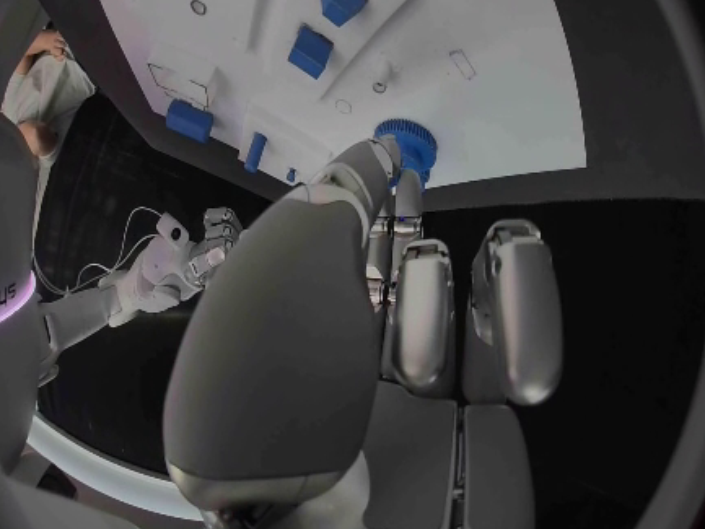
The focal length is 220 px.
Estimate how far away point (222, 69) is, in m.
0.158
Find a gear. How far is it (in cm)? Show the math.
Location: (406, 150)
Endpoints: (388, 121), (432, 165)
Size in pixels = √((432 - 388)² + (165 - 121)²) = 62 px
Physical size ≈ 4.9 cm
Distance from the camera = focal length · physical size / size in pixels = 220 · 4.9 / 62 = 17.4 cm
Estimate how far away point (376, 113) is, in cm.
16.5
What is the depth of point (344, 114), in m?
0.180
